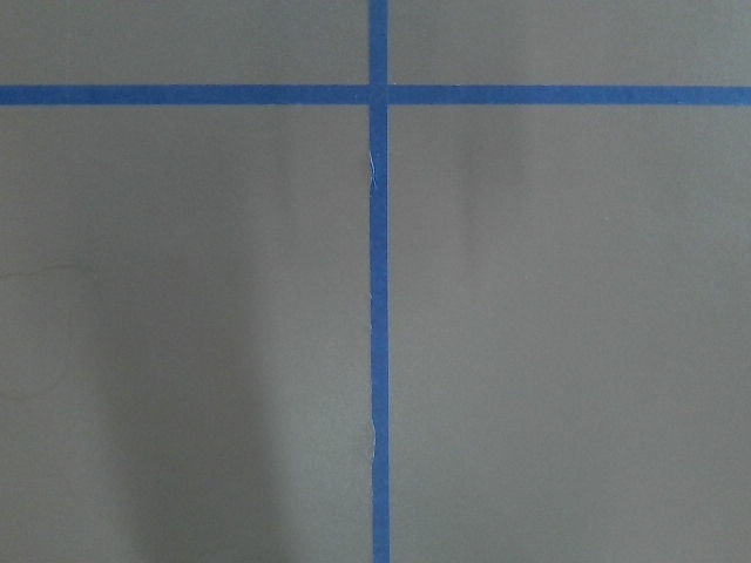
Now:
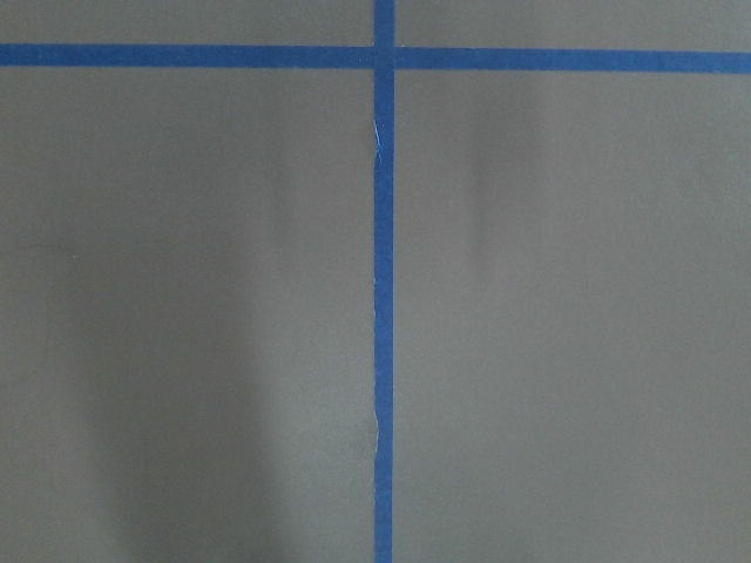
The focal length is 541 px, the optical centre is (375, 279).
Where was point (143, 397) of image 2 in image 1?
[157, 405]
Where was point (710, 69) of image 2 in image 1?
[675, 102]
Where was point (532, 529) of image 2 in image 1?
[521, 531]
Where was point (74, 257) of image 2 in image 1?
[95, 276]
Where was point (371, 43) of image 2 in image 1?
[366, 82]
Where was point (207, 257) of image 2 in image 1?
[216, 275]
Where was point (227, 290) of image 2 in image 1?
[235, 305]
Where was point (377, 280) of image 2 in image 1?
[373, 296]
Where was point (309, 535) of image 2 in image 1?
[311, 537]
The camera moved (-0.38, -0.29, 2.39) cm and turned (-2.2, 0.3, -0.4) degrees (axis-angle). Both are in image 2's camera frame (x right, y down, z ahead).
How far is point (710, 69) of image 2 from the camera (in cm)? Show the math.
Same point in image 1: (675, 102)
Lens distortion: small
Corrected for the turn = (675, 102) rotated by (2.2, -0.3, 0.4) degrees = (677, 81)
Shift in x = 677 - 710 = -33 px
Pixels from centre = 677 - 375 = 302 px
Depth = (focal length × move right - pixels from centre × move ahead) / shift = (541 × (-0.38) - 302 × 2.39) / (-33) = (-205.58 - 721.78) / (-33) = -927.36 / (-33) = 28.1 cm
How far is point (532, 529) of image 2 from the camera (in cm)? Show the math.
Same point in image 1: (521, 531)
Lens distortion: small
Corrected for the turn = (521, 531) rotated by (2.2, -0.3, 0.4) degrees = (514, 507)
Shift in y = 507 - 529 = -22 px
Pixels from centre = 507 - 279 = 228 px
Depth = (focal length × move down - pixels from centre × move ahead) / shift = (541 × (-0.29) - 228 × 2.39) / (-22) = (-156.89 - 544.92) / (-22) = -701.81 / (-22) = 31.9 cm
